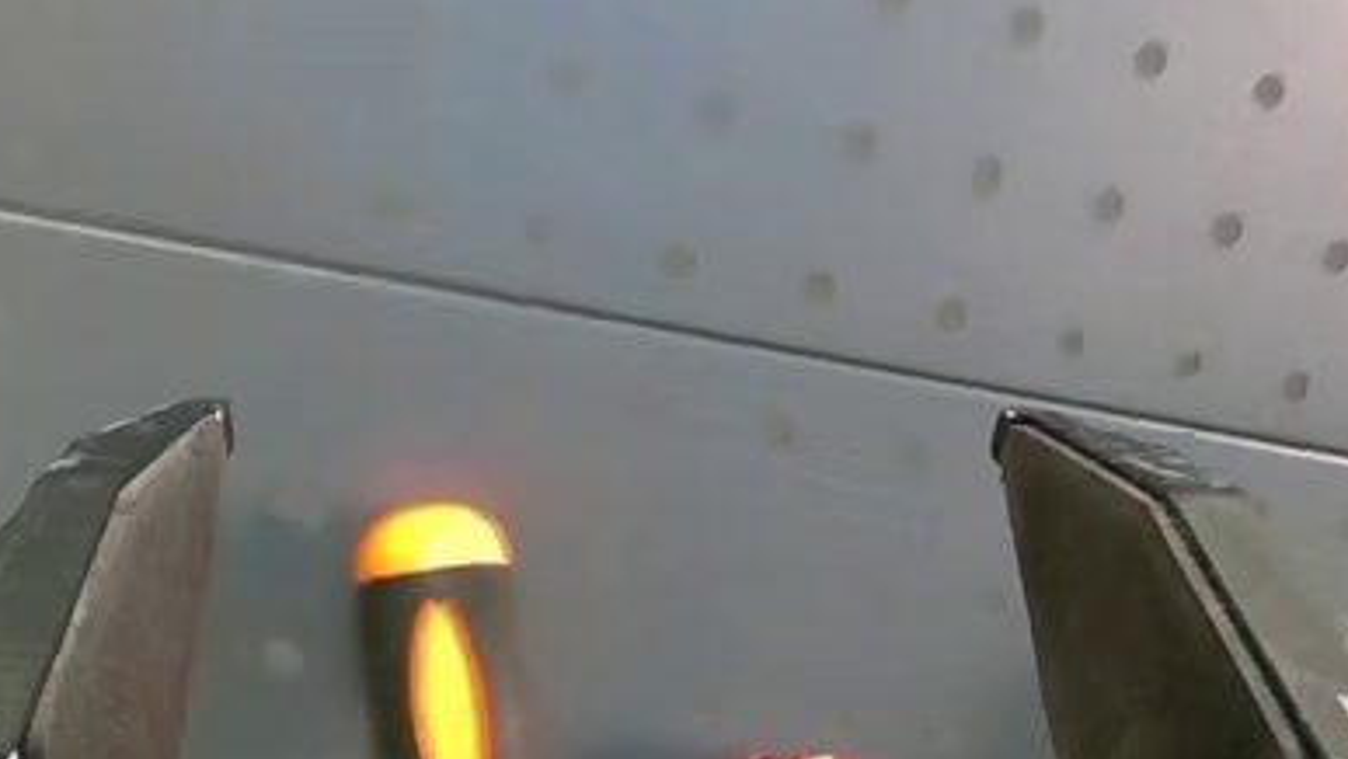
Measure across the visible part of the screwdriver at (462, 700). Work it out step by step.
Actual size ~ 2.5 cm
Edges: (369, 713), (521, 692)
Size in pixels = sqrt((521 - 369)**2 + (713 - 692)**2) = 153 px
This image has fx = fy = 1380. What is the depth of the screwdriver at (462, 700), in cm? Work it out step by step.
Depth = focal length * actual size / size in pixels = 1380 * 2.5 / 153 = 22.5 cm
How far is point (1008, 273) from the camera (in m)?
0.236
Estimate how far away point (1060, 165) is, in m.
0.234
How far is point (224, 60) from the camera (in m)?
0.202
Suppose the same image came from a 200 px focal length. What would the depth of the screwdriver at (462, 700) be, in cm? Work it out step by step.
Depth = focal length * actual size / size in pixels = 200 * 2.5 / 153 = 3.3 cm
